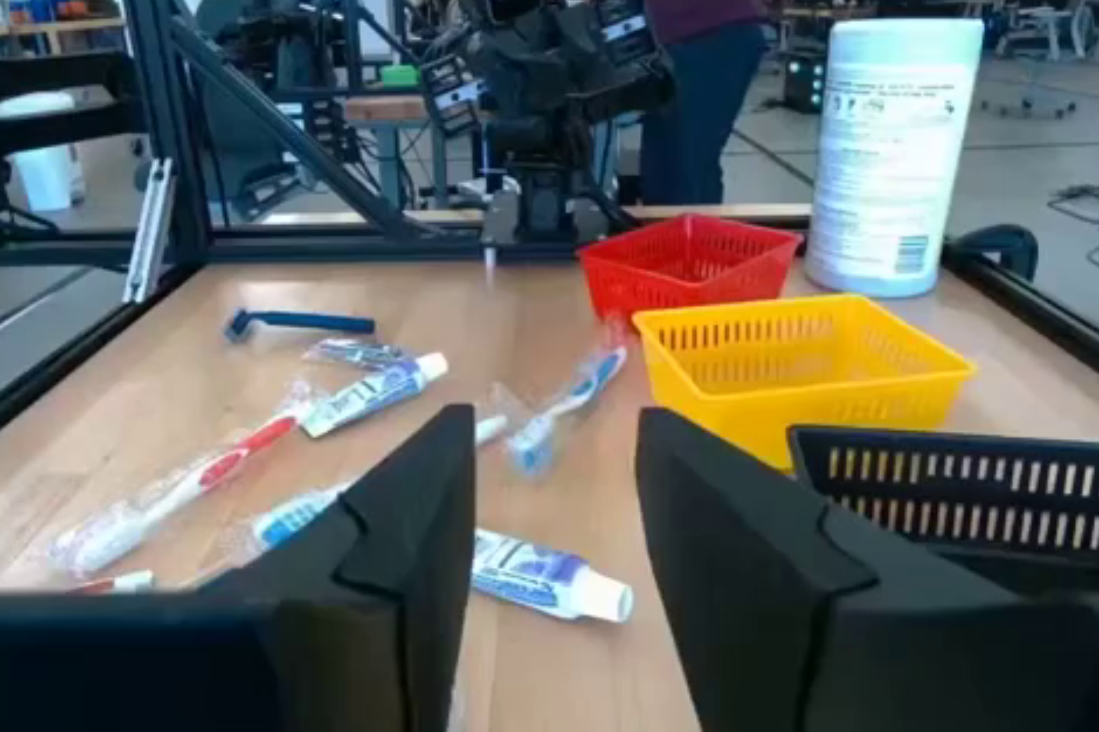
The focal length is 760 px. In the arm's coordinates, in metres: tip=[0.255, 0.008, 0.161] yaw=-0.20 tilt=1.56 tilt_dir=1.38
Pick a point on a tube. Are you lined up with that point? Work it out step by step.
Tube: pixel (405, 377)
Spot straight below the gripper: below the picture
Error right in the picture: about -0.076 m
Error up in the picture: about 0.348 m
Picture right, in the arm's axes = (cos(yaw), sin(yaw)) = (cos(-0.20), sin(-0.20)) = (0.980, -0.199)
Picture up, in the arm's axes = (-sin(yaw), cos(yaw)) = (0.199, 0.980)
Move = error right * picture right + error up * picture up = -0.076 * (0.980, -0.199) + 0.348 * (0.199, 0.980) = (-0.005, 0.356) m
Goal = tip + move = (0.255, 0.008) + (-0.005, 0.356) = (0.250, 0.364) m
Distance to move = sqrt((-0.005)^2 + 0.356^2) = 0.356 m
Lined up (within 0.02 m)? 0.356 >= 0.02, so no
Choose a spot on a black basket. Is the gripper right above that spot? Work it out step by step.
Black basket: pixel (1065, 515)
Spot straight below the gripper: below the picture
Error right in the picture: about 0.235 m
Error up in the picture: about 0.184 m
Picture right, in the arm's axes = (cos(yaw), sin(yaw)) = (cos(-0.20), sin(-0.20)) = (0.980, -0.199)
Picture up, in the arm's axes = (-sin(yaw), cos(yaw)) = (0.199, 0.980)
Move = error right * picture right + error up * picture up = 0.235 * (0.980, -0.199) + 0.184 * (0.199, 0.980) = (0.267, 0.134) m
Goal = tip + move = (0.255, 0.008) + (0.267, 0.134) = (0.522, 0.142) m
Distance to move = sqrt(0.267^2 + 0.134^2) = 0.299 m
Lined up (within 0.02 m)? 0.299 >= 0.02, so no
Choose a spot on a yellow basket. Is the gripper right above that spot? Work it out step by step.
Yellow basket: pixel (763, 366)
Spot straight below the gripper: below the picture
Error right in the picture: about 0.150 m
Error up in the picture: about 0.333 m
Picture right, in the arm's axes = (cos(yaw), sin(yaw)) = (cos(-0.20), sin(-0.20)) = (0.980, -0.199)
Picture up, in the arm's axes = (-sin(yaw), cos(yaw)) = (0.199, 0.980)
Move = error right * picture right + error up * picture up = 0.150 * (0.980, -0.199) + 0.333 * (0.199, 0.980) = (0.213, 0.296) m
Goal = tip + move = (0.255, 0.008) + (0.213, 0.296) = (0.468, 0.304) m
Distance to move = sqrt(0.213^2 + 0.296^2) = 0.365 m
Lined up (within 0.02 m)? 0.365 >= 0.02, so no
